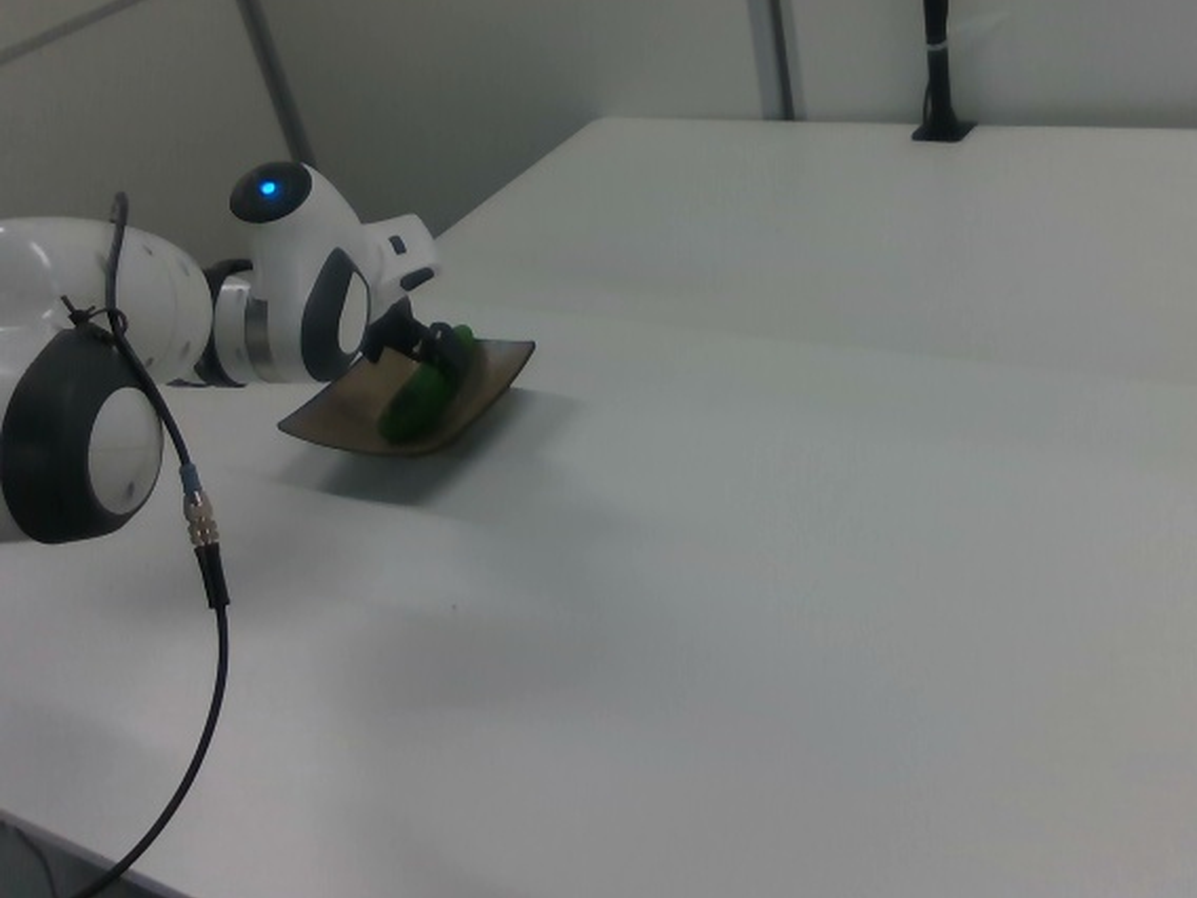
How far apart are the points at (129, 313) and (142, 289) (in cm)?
1.9
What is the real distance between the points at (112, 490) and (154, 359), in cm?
16.5
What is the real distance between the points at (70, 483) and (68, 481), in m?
0.002
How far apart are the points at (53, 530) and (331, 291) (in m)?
0.417
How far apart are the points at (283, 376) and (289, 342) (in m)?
0.037
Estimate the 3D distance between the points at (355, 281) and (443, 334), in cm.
18.5
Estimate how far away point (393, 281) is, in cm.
116.5
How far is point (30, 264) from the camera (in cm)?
72.0
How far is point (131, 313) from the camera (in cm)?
77.4
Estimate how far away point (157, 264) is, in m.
0.808
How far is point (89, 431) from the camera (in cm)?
65.5
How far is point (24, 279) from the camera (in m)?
0.718
